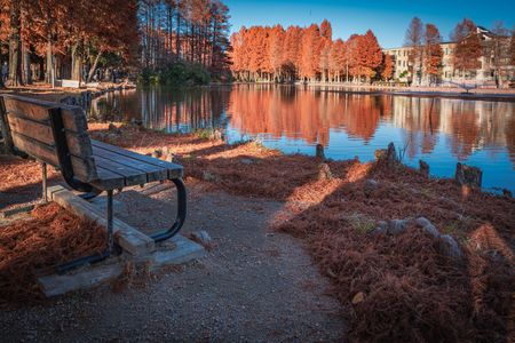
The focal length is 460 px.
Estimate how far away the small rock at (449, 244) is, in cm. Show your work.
Edges: (442, 234), (458, 257)
Actual span ≈ 23.3 cm
Apparent span = √((458 - 442)² + (257 - 234)²) = 28 px
Distance = focal length × actual span / apparent span = 460 × 23.3 / 28 = 382.8 cm
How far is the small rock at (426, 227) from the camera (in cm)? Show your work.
Edges: (418, 217), (438, 237)
Actual span ≈ 25.6 cm
Apparent span = √((438 - 418)² + (237 - 217)²) = 28 px
Distance = focal length × actual span / apparent span = 460 × 25.6 / 28 = 420.6 cm
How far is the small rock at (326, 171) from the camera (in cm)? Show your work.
Edges: (326, 163), (326, 179)
Actual span ≈ 27.2 cm
Apparent span = 179 - 163 = 16 px
Distance = focal length × actual span / apparent span = 460 × 27.2 / 16 = 782.0 cm
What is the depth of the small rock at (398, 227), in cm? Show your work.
Edges: (388, 226), (407, 226)
Actual span ≈ 18.3 cm
Apparent span = 407 - 388 = 19 px
Distance = focal length × actual span / apparent span = 460 × 18.3 / 19 = 443.1 cm
